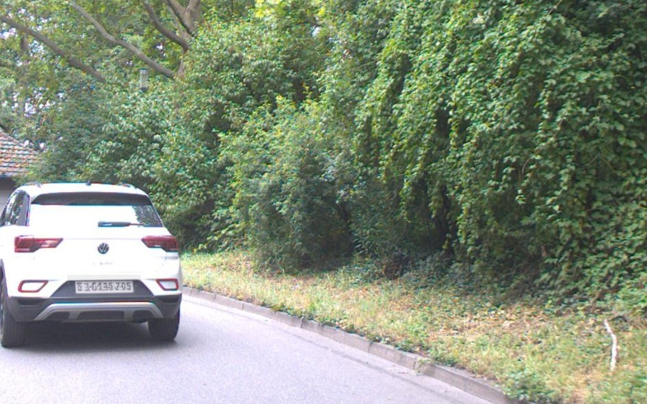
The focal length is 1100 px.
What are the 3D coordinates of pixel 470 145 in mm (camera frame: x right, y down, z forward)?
(1628, -602, 12346)

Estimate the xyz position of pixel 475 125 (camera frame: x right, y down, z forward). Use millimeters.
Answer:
(1460, -701, 10706)

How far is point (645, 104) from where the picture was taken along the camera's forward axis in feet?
34.4

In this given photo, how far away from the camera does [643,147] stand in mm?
11289

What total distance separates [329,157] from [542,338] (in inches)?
245

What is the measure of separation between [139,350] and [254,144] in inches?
349

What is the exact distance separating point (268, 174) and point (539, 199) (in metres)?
9.07

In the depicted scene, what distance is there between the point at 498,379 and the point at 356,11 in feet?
22.0

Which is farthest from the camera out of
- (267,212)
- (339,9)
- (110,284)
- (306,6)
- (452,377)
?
(306,6)

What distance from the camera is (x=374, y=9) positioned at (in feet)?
43.8

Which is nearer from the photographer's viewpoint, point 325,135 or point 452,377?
point 452,377

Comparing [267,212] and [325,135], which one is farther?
[267,212]

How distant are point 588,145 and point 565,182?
6.28 feet

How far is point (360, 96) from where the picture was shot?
13337 mm

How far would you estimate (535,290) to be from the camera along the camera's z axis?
11084mm

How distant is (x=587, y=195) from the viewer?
1051 cm

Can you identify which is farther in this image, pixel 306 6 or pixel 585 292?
pixel 306 6

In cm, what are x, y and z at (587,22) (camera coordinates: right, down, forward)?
(251, -163, 1063)

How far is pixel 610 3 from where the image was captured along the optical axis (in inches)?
418

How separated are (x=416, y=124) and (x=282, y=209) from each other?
15.9 ft

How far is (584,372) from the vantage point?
8.16 m

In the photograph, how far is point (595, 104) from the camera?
10648 mm

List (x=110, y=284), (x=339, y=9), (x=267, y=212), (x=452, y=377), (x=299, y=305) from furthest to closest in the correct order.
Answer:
(x=267, y=212), (x=339, y=9), (x=299, y=305), (x=110, y=284), (x=452, y=377)
